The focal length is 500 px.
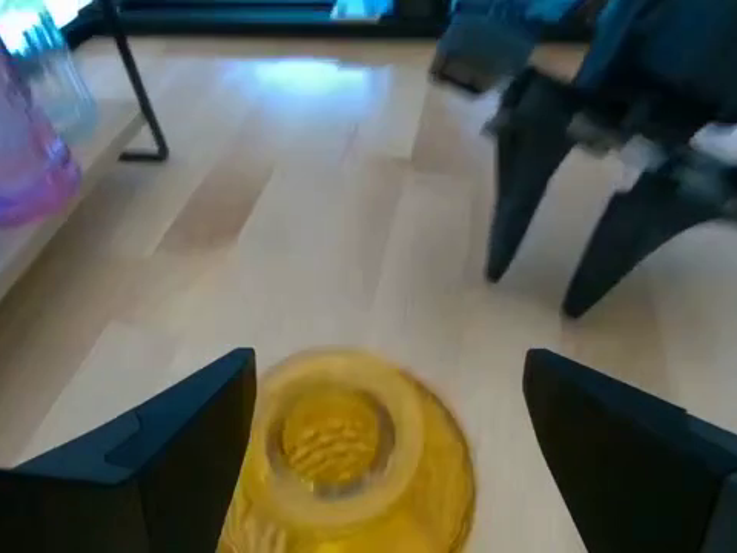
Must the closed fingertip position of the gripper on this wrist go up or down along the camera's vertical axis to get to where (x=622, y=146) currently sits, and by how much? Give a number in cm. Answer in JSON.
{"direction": "up", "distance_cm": 7.7}

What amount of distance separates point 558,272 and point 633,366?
0.06 m

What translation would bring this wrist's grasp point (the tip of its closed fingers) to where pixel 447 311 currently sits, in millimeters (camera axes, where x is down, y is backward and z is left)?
(-2, -148, -36)

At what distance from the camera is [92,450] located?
0.06 meters

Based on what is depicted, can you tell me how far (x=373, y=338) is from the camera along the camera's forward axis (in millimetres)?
249

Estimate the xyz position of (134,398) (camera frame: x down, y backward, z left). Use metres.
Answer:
(0.058, -0.230, 0.112)

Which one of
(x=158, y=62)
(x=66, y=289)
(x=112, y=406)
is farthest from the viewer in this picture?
(x=158, y=62)

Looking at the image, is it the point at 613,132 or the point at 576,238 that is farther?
the point at 576,238

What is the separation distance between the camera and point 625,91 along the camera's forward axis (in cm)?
21.0

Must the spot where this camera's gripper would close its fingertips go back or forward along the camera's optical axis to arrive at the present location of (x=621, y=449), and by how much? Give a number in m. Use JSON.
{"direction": "back", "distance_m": 0.033}

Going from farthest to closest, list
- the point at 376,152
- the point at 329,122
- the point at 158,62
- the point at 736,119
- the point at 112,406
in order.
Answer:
the point at 158,62
the point at 329,122
the point at 376,152
the point at 112,406
the point at 736,119

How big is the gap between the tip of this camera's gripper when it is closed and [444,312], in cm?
15.2

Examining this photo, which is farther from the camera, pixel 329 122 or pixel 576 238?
pixel 329 122

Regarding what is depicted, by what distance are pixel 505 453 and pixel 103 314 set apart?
21.7 cm

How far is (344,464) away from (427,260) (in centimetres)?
12.4

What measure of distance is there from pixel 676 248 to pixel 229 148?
297 millimetres

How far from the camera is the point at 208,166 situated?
353mm

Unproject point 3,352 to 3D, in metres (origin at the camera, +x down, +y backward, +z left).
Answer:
(0.040, -0.250, 0.193)

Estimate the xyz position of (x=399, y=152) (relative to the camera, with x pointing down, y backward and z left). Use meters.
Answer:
(-0.087, -0.353, -0.022)

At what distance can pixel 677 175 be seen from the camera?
21.8 cm

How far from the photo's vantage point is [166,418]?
0.07 metres

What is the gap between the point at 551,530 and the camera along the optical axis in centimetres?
18.8

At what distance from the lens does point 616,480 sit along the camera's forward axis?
0.255 feet

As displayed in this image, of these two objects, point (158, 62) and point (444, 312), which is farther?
point (158, 62)

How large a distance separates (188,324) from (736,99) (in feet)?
0.82

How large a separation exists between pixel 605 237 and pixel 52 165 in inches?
11.19

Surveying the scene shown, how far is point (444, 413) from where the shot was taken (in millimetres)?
220
